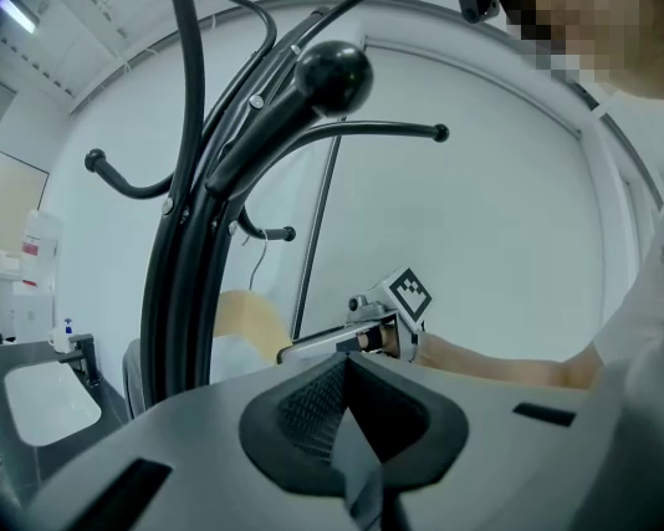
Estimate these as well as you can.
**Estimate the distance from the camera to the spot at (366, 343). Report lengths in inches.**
7.6 inches

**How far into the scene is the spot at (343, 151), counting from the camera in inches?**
22.7 inches

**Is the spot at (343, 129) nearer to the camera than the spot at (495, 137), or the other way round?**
the spot at (343, 129)

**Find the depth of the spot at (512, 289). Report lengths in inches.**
18.4 inches

